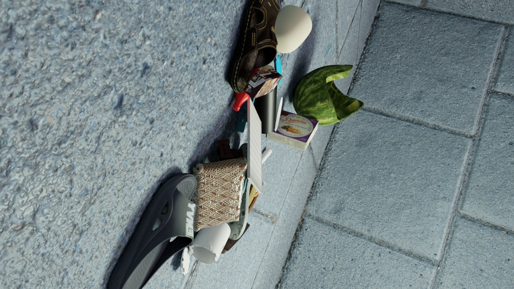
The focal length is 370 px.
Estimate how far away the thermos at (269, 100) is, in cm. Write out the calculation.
Edges: (266, 65), (264, 133)
Physical span across the view ≈ 19.1 cm
Apparent span = √((266 − 264)² + (133 − 65)²) = 68 px
Distance = focal length × physical span ÷ apparent span = 370 × 19.1 ÷ 68 = 103.9 cm
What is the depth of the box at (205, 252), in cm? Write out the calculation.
Edges: (227, 223), (183, 274)
Physical span across the view ≈ 17.0 cm
Apparent span = √((227 − 183)² + (274 − 223)²) = 67 px
Distance = focal length × physical span ÷ apparent span = 370 × 17.0 ÷ 67 = 93.9 cm
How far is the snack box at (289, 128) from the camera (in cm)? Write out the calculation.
Edges: (267, 134), (306, 148)
Physical span across the view ≈ 14.6 cm
Apparent span = √((306 − 267)² + (148 − 134)²) = 41 px
Distance = focal length × physical span ÷ apparent span = 370 × 14.6 ÷ 41 = 131.8 cm
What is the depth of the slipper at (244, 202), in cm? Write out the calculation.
Edges: (246, 143), (232, 240)
Physical span across the view ≈ 27.1 cm
Apparent span = √((246 − 232)² + (240 − 143)²) = 98 px
Distance = focal length × physical span ÷ apparent span = 370 × 27.1 ÷ 98 = 102.3 cm
